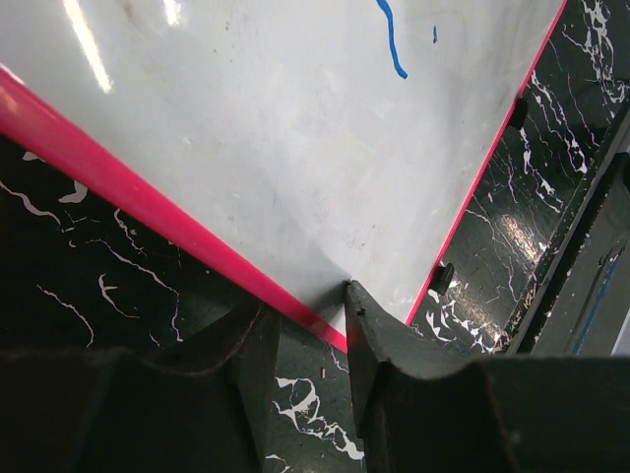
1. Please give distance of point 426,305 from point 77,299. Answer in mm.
They're about 224 millimeters apart.
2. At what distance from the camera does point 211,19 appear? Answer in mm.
The depth is 70 millimeters.
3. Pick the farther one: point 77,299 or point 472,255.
I'd go with point 472,255.
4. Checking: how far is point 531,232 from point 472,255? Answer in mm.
Roughly 81 millimeters in a straight line.
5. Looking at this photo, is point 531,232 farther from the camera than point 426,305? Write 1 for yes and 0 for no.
1
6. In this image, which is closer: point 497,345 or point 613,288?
Point 497,345, I think.
